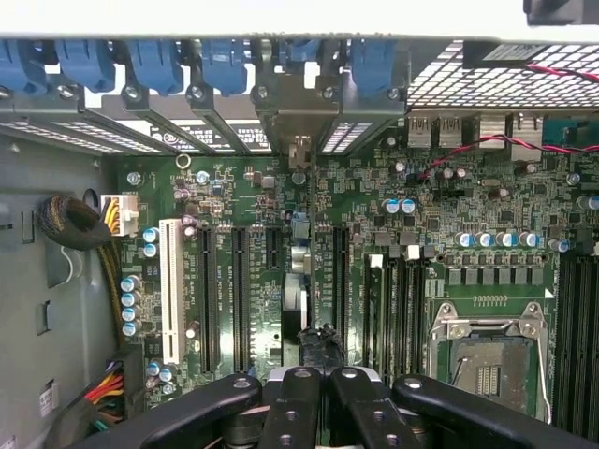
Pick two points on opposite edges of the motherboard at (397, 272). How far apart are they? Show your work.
Actual span ≈ 27.4 cm
Edge pixels: (123, 262), (559, 278)
Apparent span = √((559 − 123)² + (278 − 262)²) = 436 px
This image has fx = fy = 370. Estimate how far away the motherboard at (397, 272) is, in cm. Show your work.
Depth = focal length × actual span ÷ apparent span = 370 × 27.4 ÷ 436 = 23.3 cm
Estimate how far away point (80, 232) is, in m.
0.170
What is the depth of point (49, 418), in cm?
17.3
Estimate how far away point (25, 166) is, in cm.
15.7
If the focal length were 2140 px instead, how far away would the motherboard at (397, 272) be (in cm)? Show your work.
Depth = focal length × actual span ÷ apparent span = 2140 × 27.4 ÷ 436 = 134.5 cm
